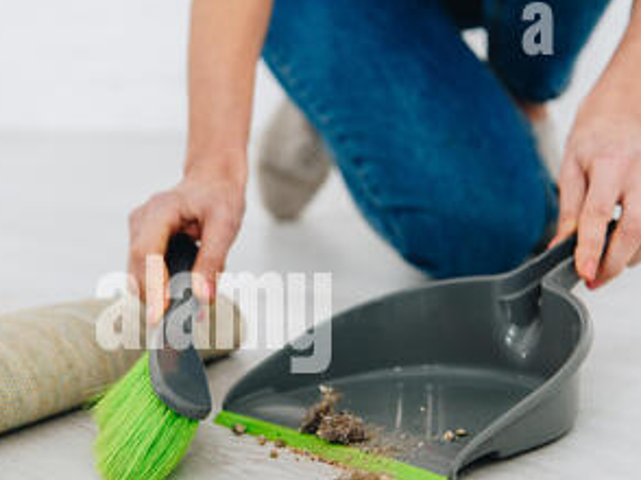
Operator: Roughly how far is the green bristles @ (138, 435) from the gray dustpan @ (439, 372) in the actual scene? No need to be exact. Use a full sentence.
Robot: The direct distance between the green bristles @ (138, 435) and the gray dustpan @ (439, 372) works out to 26 cm.
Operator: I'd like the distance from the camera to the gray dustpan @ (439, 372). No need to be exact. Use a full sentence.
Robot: The distance from the camera to the gray dustpan @ (439, 372) is 92 cm.
